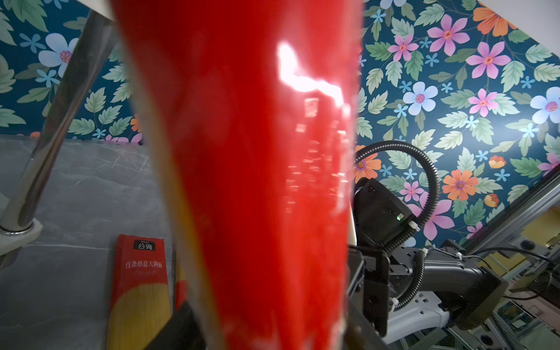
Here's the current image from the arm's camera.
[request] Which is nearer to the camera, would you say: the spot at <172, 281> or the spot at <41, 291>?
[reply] spot at <41, 291>
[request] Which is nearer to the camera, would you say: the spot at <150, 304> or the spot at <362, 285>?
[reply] spot at <362, 285>
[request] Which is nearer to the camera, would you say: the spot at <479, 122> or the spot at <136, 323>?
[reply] spot at <136, 323>
